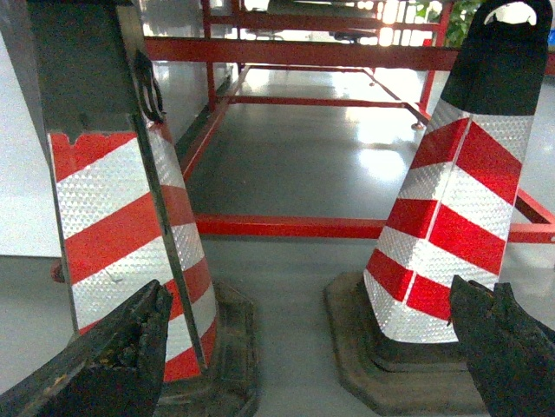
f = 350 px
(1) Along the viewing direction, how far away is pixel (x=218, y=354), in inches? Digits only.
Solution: 26.0
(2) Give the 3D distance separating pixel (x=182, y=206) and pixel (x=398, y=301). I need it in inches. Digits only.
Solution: 16.2
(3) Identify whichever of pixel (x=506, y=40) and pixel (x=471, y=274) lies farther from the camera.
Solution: pixel (x=471, y=274)
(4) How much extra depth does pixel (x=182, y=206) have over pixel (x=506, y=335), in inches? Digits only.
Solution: 18.0
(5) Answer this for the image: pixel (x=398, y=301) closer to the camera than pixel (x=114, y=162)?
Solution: no
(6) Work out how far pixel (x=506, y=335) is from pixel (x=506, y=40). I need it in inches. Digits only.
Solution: 20.7
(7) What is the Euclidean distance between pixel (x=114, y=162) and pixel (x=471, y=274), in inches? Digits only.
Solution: 22.7
